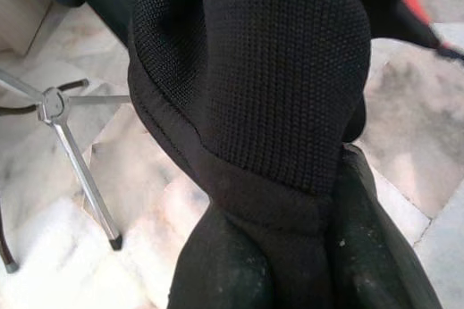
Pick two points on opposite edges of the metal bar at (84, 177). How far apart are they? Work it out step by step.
Physical size ≈ 32.2 cm
Endpoints: (59, 123), (119, 249)
Apparent size = √((119 − 59)² + (249 − 123)²) = 140 px
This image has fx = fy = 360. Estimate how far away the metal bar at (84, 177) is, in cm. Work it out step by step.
Depth = focal length × physical size / apparent size = 360 × 32.2 / 140 = 82.8 cm
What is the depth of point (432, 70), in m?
0.871
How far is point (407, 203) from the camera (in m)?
0.744
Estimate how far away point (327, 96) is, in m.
0.060
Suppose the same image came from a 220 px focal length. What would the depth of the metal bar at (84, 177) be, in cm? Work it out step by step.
Depth = focal length × physical size / apparent size = 220 × 32.2 / 140 = 50.6 cm
